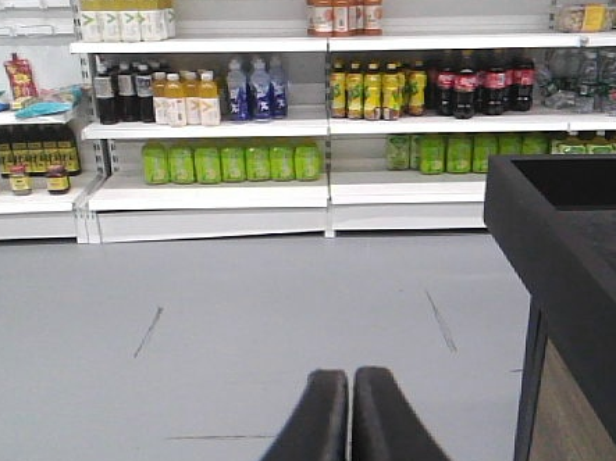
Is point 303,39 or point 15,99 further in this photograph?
point 15,99

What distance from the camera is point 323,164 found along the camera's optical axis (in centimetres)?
284.7

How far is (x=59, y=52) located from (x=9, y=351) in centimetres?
132.3

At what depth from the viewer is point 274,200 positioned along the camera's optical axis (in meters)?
2.592

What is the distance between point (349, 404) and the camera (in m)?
0.102

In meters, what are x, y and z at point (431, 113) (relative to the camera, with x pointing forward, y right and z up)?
(2.663, 0.479, 0.456)

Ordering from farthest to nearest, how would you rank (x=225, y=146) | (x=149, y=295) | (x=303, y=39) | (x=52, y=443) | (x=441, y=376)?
(x=225, y=146) → (x=303, y=39) → (x=149, y=295) → (x=441, y=376) → (x=52, y=443)

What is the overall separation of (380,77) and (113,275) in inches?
46.46

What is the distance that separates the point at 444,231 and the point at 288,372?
1.104 metres

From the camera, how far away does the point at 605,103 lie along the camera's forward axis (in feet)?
8.435

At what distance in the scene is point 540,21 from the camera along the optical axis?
2695 mm

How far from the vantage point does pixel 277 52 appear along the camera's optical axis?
2.743 meters

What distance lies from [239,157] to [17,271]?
88.5 centimetres

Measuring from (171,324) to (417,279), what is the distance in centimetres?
80.4

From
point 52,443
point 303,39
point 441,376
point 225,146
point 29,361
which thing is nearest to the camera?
point 52,443

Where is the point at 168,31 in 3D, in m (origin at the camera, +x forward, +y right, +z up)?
(2.519, -0.493, 0.710)

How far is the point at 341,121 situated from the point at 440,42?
1.494 feet

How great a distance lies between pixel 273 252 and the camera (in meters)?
2.515

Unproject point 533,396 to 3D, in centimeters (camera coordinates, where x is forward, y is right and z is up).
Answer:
(99.1, 32.9, -24.4)

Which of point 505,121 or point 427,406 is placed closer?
point 427,406

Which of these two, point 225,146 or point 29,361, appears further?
point 225,146

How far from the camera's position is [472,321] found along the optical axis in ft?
6.591

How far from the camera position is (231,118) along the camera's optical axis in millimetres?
2633
